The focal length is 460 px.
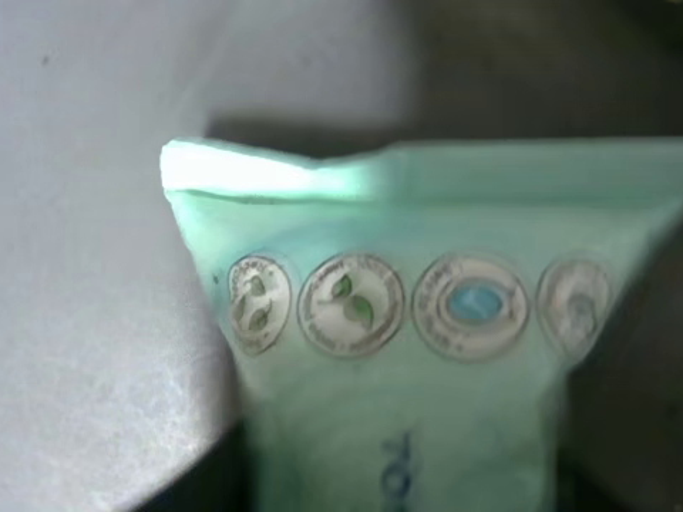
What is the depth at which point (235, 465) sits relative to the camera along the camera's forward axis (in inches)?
2.73

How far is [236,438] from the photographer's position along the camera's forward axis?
0.076m

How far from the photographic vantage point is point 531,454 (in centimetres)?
6.7

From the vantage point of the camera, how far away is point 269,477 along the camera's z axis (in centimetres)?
7.8
